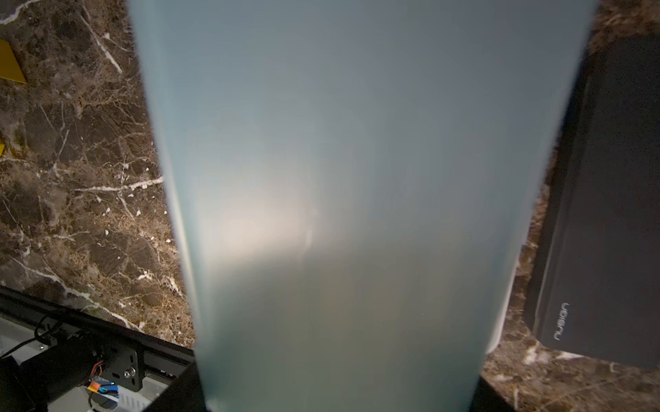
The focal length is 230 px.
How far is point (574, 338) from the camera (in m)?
0.17
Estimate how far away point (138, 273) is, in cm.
31.5
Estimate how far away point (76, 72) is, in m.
0.29
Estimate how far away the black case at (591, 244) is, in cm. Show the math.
Real size ≈ 19.2 cm
Opposite edges: (591, 60), (591, 356)
Apparent size = 356 - 60 = 296 px
Distance from the camera = focal length * real size / apparent size = 230 * 19.2 / 296 = 14.9 cm
